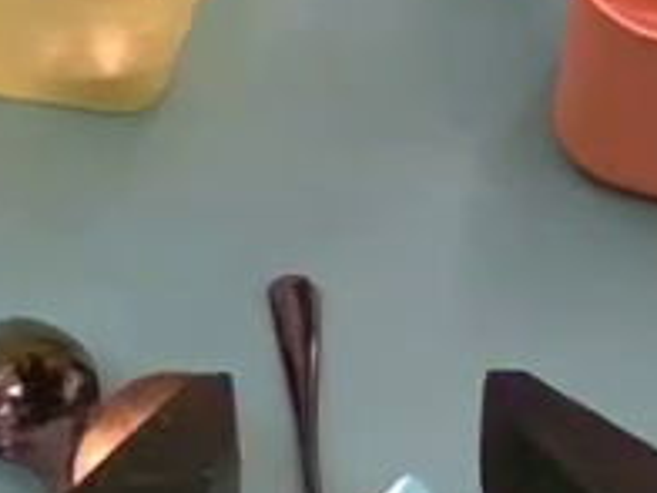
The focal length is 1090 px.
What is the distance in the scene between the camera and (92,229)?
385 millimetres

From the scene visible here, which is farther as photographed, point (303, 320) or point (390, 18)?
point (390, 18)

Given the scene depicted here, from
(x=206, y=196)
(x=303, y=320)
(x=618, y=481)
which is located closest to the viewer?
(x=618, y=481)

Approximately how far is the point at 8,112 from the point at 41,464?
0.546ft

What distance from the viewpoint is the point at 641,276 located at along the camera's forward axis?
1.291 ft

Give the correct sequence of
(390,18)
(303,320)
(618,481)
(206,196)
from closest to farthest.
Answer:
(618,481) < (303,320) < (206,196) < (390,18)

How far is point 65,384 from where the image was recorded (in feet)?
1.081

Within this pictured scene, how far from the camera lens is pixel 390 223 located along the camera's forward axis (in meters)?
0.400

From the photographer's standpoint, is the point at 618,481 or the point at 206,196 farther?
the point at 206,196

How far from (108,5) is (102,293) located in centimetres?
10.3

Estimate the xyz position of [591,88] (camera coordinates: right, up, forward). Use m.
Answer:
(0.090, 0.054, 0.382)

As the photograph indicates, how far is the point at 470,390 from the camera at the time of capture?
1.165 feet

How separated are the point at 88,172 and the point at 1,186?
0.033 metres

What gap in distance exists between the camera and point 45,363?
335 millimetres

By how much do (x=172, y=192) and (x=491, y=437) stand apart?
311 mm

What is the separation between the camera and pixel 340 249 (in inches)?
15.35

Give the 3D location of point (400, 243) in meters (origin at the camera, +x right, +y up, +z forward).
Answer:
(0.025, 0.001, 0.393)

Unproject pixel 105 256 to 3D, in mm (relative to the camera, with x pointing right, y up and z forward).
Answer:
(-80, -4, 378)

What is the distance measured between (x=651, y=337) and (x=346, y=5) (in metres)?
0.202

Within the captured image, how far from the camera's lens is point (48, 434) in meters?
0.314

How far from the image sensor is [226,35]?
463 millimetres

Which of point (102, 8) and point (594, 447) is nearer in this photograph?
point (594, 447)
